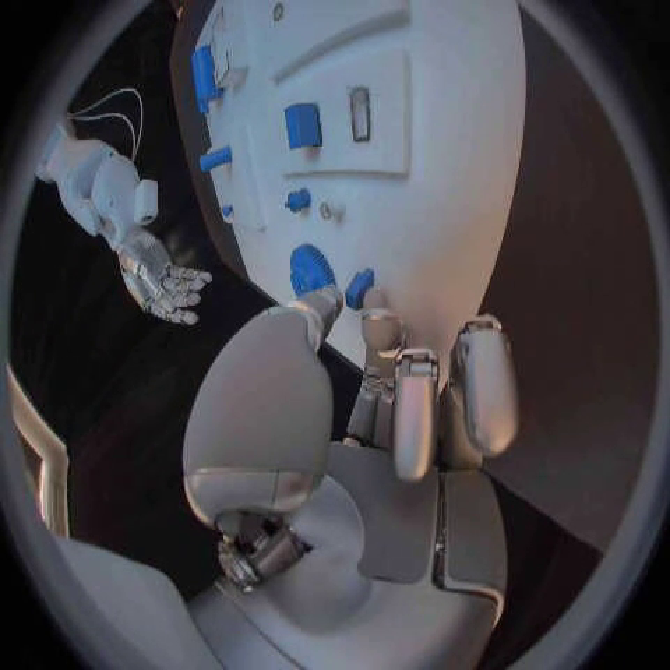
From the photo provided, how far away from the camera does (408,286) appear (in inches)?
4.79

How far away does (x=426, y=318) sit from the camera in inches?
4.88

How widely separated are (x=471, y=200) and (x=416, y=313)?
0.237 feet

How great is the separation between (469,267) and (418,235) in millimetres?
32

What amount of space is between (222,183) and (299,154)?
18.8 cm

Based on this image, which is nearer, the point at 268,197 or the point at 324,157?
the point at 324,157

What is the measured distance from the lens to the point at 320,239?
159 millimetres

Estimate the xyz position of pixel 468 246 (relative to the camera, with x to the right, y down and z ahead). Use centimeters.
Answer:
(6.6, -3.6, 7.9)

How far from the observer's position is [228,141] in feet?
0.519

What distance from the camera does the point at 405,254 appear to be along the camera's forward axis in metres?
0.110

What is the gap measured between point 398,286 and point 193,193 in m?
0.689

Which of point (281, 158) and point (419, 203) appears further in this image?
point (281, 158)

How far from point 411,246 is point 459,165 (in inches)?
1.88

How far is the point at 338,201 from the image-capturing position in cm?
12.3

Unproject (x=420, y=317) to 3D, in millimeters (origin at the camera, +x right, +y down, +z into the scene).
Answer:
(59, -10, 127)

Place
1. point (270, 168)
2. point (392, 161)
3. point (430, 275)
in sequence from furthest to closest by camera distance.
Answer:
point (270, 168)
point (430, 275)
point (392, 161)

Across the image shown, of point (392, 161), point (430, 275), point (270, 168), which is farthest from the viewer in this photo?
point (270, 168)

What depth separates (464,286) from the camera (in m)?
0.092

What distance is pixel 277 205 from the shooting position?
176mm

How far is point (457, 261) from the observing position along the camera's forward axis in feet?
0.288

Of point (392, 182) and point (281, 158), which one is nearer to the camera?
point (392, 182)

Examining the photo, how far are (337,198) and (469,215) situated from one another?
0.088 m

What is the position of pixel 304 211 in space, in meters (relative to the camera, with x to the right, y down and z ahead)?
(-0.030, -0.088, 0.153)
